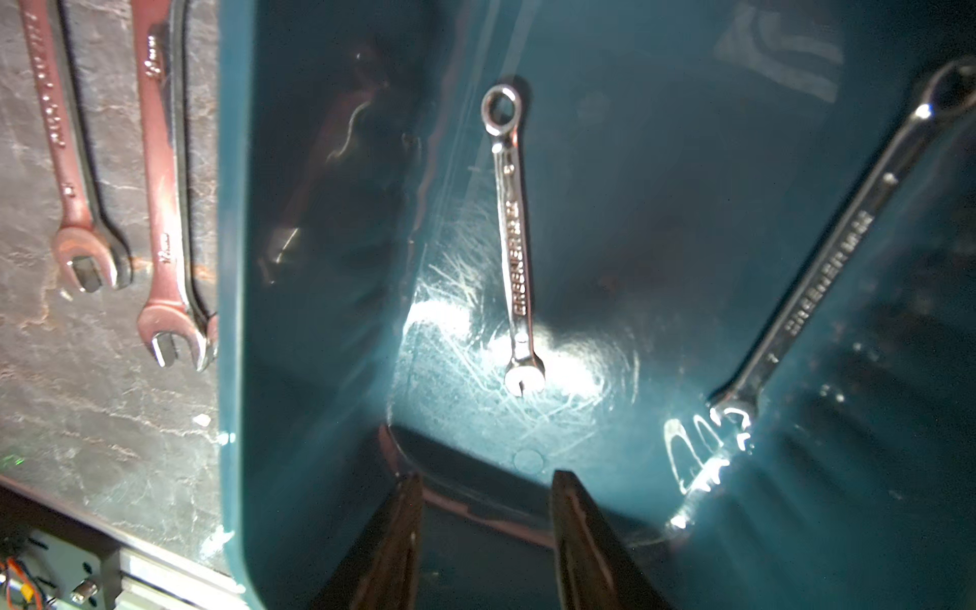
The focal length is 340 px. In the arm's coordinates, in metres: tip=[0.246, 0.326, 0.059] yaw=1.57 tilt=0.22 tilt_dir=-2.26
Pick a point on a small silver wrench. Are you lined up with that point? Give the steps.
Small silver wrench: pixel (526, 371)
Going straight down, the gripper lands at: (504, 400)
Gap right in the picture ≈ 0.009 m
Gap up in the picture ≈ 0.013 m
Picture right, in the arm's axes = (cos(yaw), sin(yaw)) = (cos(1.57), sin(1.57)) = (0.001, 1.000)
Picture up, in the arm's axes = (-sin(yaw), cos(yaw)) = (-1.000, 0.001)
Move = gap right × picture right + gap up × picture up = 0.009 × (0.001, 1.000) + 0.013 × (-1.000, 0.001) = (-0.013, 0.009) m
Goal = tip + move = (0.246, 0.326) + (-0.013, 0.009) = (0.233, 0.335) m
Distance to move = √((-0.013)² + 0.009²) = 0.016 m
Lined up (within 0.02 m)? 0.016 < 0.02, so yes
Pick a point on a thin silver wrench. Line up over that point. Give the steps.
Thin silver wrench: pixel (171, 314)
Going straight down, the gripper lands at: (504, 400)
Gap right in the picture ≈ -0.149 m
Gap up in the picture ≈ 0.024 m
Picture right, in the arm's axes = (cos(yaw), sin(yaw)) = (cos(1.57), sin(1.57)) = (0.001, 1.000)
Picture up, in the arm's axes = (-sin(yaw), cos(yaw)) = (-1.000, 0.001)
Move = gap right × picture right + gap up × picture up = -0.149 × (0.001, 1.000) + 0.024 × (-1.000, 0.001) = (-0.024, -0.149) m
Goal = tip + move = (0.246, 0.326) + (-0.024, -0.149) = (0.222, 0.177) m
Distance to move = √((-0.024)² + (-0.149)²) = 0.151 m
Lined up before the move (within 0.02 m)? 0.151 ≥ 0.02, so no
